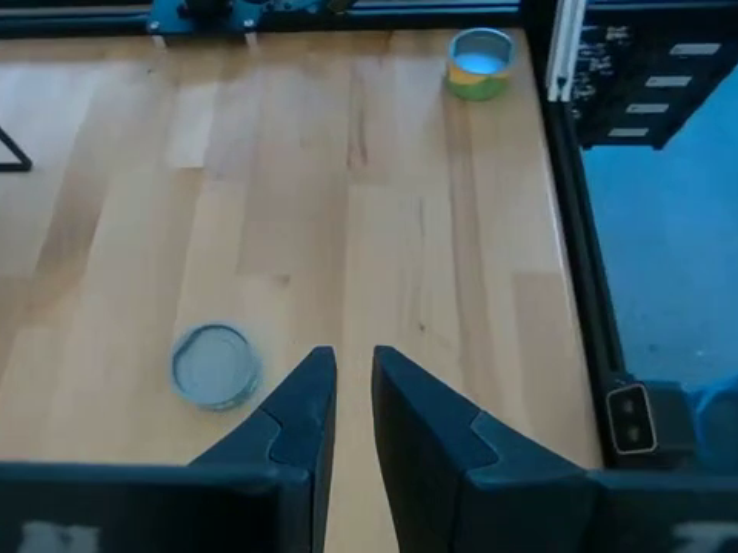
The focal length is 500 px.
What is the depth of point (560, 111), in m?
0.491
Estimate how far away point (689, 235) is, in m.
1.338
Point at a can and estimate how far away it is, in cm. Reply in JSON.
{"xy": [482, 46], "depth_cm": 49.9}
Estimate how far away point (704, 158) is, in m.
1.439
